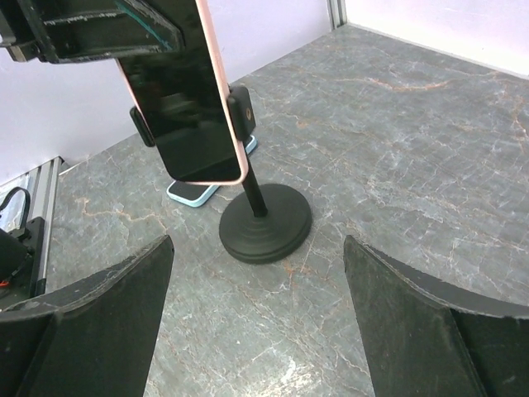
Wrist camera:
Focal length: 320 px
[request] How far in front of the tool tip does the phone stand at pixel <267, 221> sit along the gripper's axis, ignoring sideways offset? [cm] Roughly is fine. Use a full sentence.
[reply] The approach-axis offset between the TCP and the phone stand at pixel <267, 221> is 14 centimetres.
